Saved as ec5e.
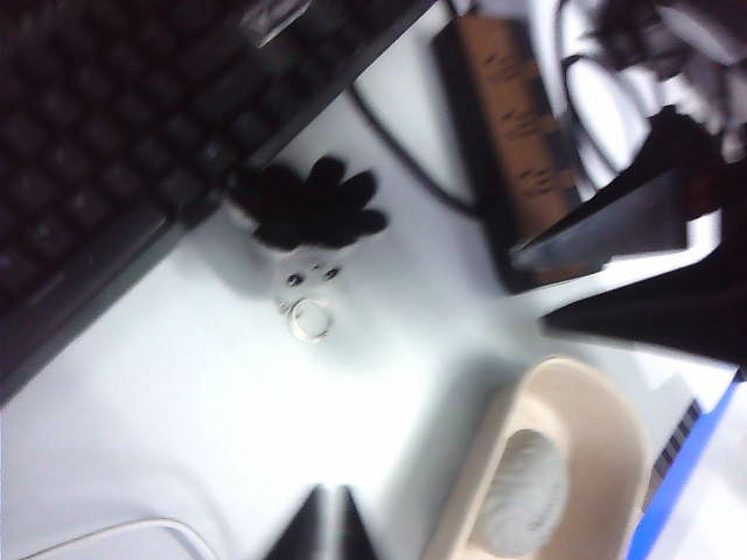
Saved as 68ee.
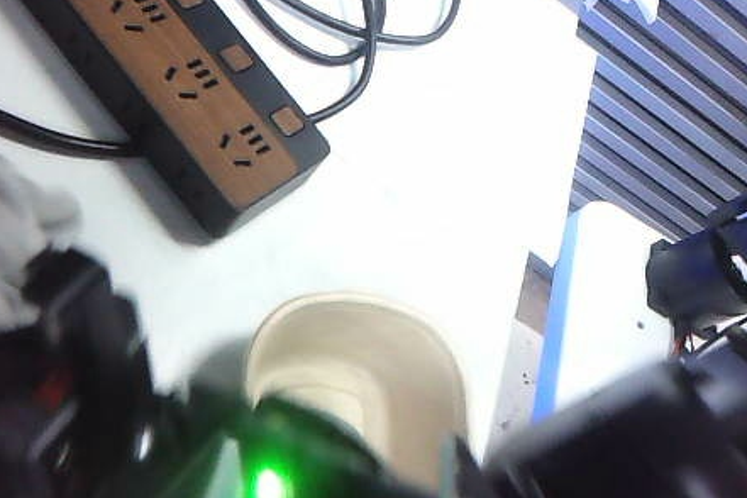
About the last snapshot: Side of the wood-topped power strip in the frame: left.
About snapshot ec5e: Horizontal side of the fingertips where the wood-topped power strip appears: right
